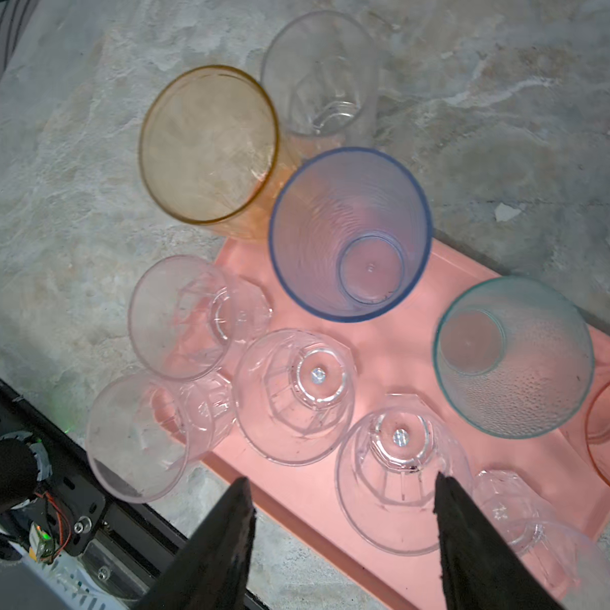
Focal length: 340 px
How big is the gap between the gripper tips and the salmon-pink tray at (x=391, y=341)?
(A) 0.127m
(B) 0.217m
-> B
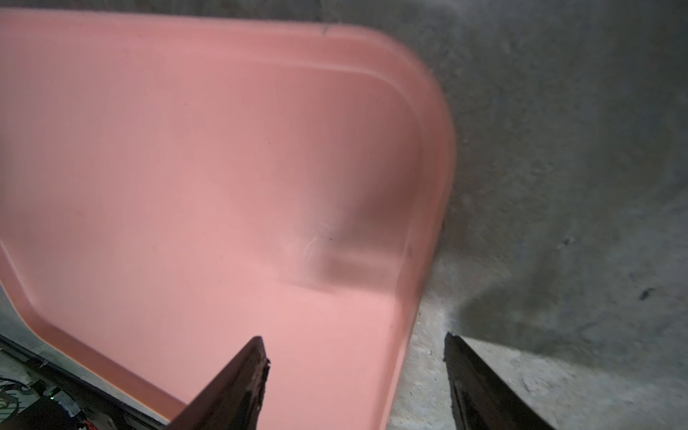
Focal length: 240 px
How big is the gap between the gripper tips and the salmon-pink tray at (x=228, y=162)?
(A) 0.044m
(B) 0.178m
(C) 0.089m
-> C
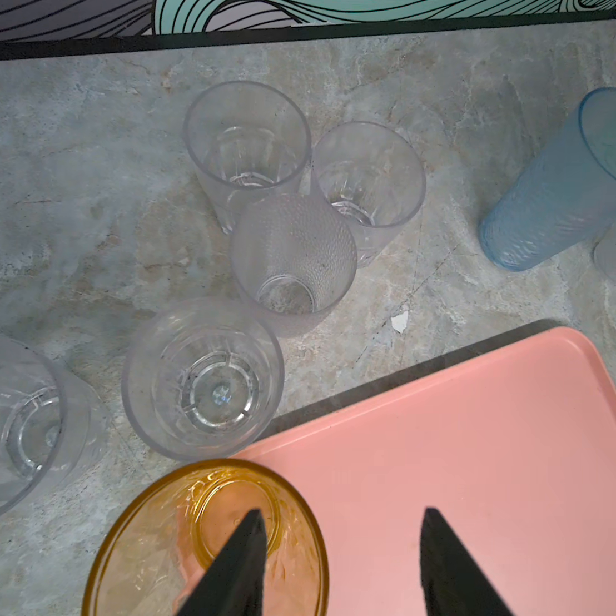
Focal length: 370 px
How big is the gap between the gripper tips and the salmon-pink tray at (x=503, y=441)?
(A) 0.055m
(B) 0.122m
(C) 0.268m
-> C
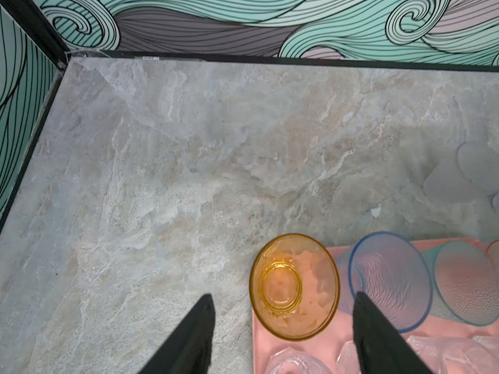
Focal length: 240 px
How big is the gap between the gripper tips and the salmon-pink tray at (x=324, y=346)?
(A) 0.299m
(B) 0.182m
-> A
